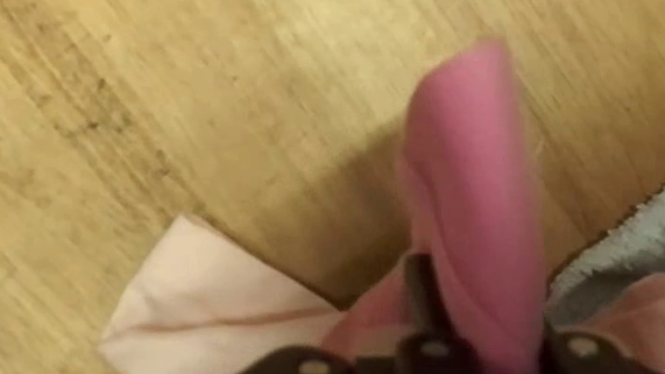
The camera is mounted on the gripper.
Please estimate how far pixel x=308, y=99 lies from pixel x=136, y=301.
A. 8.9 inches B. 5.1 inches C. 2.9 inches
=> C
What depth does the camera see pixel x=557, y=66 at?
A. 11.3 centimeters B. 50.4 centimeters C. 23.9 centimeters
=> C
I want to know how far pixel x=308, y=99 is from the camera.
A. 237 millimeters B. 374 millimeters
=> A
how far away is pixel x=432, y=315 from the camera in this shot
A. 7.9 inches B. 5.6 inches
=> B
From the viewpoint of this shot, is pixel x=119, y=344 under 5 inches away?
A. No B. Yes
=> A
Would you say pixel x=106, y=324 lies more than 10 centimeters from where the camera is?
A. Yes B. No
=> A
